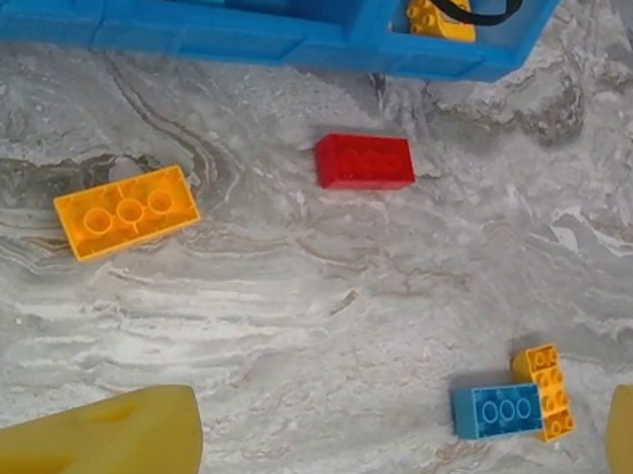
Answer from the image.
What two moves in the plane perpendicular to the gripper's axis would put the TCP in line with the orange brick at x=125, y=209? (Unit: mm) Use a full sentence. In the gripper's own frame, pointing the fingers straight at the orange brick at x=125, y=209 calls for a shift of 137 millimetres left and 73 millimetres down.
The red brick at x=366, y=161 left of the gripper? yep
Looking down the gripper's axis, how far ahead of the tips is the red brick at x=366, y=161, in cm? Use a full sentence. Looking down the gripper's axis, the fingertips are behind the red brick at x=366, y=161 by 30.6 centimetres.
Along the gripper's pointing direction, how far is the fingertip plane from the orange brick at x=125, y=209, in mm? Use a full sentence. For the fingertips to be even with the orange brick at x=125, y=209, the arm must advance 203 millimetres.
